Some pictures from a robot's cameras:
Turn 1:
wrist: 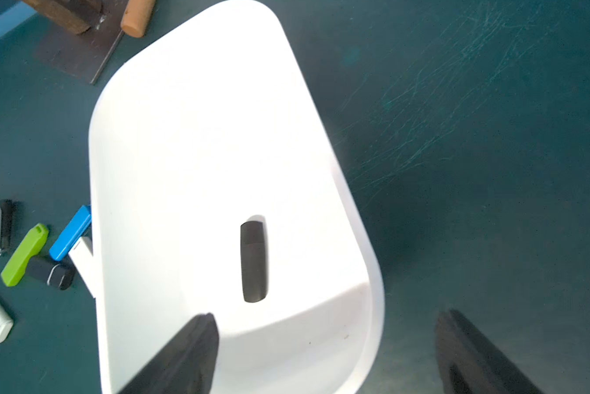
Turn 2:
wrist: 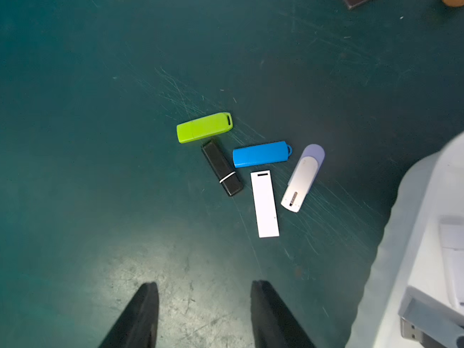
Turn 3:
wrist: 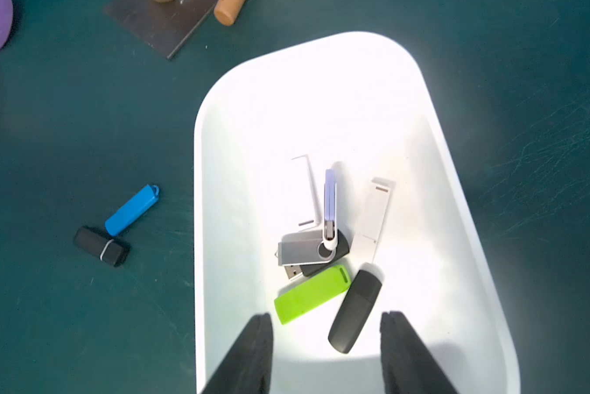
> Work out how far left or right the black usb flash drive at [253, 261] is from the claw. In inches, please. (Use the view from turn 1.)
2.0 in left.
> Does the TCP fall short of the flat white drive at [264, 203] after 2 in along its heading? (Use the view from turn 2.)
Yes.
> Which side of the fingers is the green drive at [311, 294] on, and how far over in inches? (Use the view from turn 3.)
0.2 in left.
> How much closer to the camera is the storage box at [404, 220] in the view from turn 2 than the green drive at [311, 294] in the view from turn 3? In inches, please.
2.6 in.
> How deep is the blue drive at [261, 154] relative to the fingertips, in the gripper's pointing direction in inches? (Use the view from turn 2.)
Around 5.8 in.
